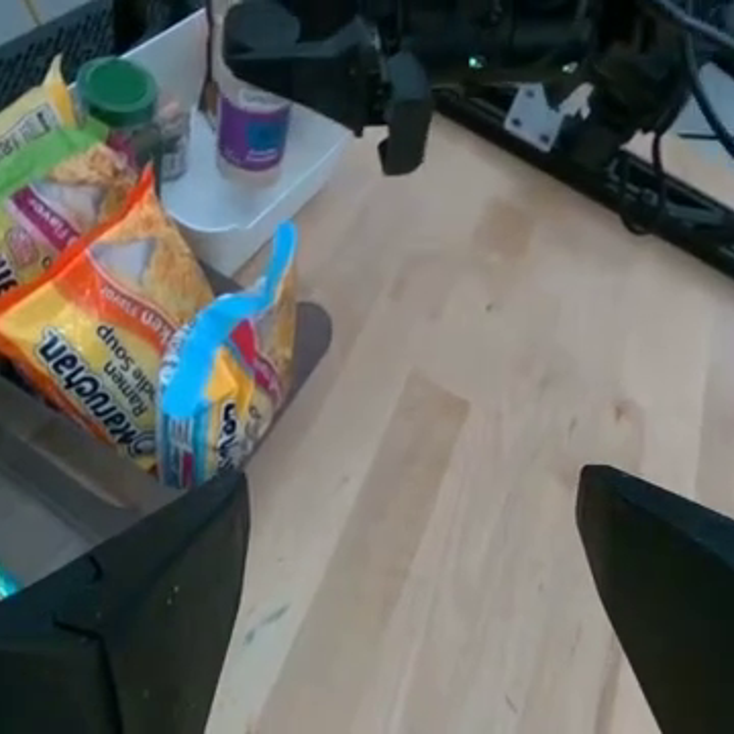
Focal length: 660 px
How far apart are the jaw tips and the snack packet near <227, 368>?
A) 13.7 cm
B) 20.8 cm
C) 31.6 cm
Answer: B)
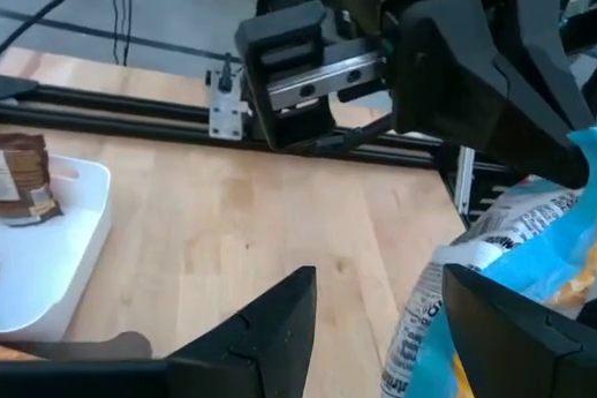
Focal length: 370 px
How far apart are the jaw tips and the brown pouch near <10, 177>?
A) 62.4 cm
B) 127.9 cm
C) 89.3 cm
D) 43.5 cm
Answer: D)
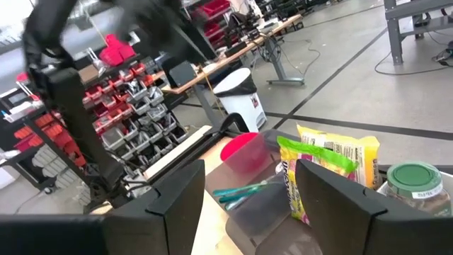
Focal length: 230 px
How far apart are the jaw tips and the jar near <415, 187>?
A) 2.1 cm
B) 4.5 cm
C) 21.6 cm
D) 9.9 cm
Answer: C)
